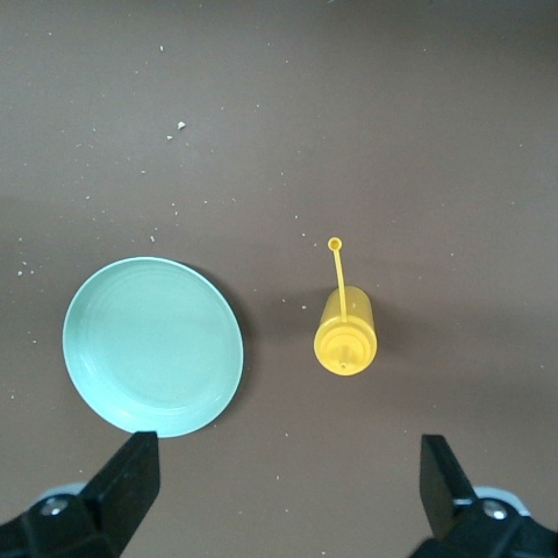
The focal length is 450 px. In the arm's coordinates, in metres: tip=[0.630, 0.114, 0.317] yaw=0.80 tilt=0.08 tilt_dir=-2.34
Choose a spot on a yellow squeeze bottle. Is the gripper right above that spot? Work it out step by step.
Yellow squeeze bottle: pixel (345, 343)
Where the gripper would land: (326, 334)
Offset right in the image ≈ 0.015 m
Offset up in the image ≈ -0.007 m
Image right, in the arm's axes = (cos(yaw), sin(yaw)) = (cos(0.80), sin(0.80)) = (0.697, 0.717)
Image up, in the arm's axes = (-sin(yaw), cos(yaw)) = (-0.717, 0.697)
Move = offset right × image right + offset up × image up = 0.015 × (0.697, 0.717) + (-0.007) × (-0.717, 0.697) = (0.015, 0.006) m
New position = tip + move = (0.630, 0.114) + (0.015, 0.006) = (0.645, 0.120) m
Length of the move = √(0.015² + 0.006²) = 0.016 m
Lined up (within 0.02 m)? 0.016 < 0.02, so yes
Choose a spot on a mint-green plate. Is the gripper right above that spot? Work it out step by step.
Mint-green plate: pixel (154, 345)
Where the gripper would land: (326, 334)
Offset right in the image ≈ -0.201 m
Offset up in the image ≈ -0.049 m
Image right, in the arm's axes = (cos(yaw), sin(yaw)) = (cos(0.80), sin(0.80)) = (0.697, 0.717)
Image up, in the arm's axes = (-sin(yaw), cos(yaw)) = (-0.717, 0.697)
Move = offset right × image right + offset up × image up = -0.201 × (0.697, 0.717) + (-0.049) × (-0.717, 0.697) = (-0.105, -0.178) m
New position = tip + move = (0.630, 0.114) + (-0.105, -0.178) = (0.525, -0.064) m
Length of the move = √((-0.105)² + (-0.178)²) = 0.207 m
Lined up (within 0.02 m)? 0.207 ≥ 0.02, so no
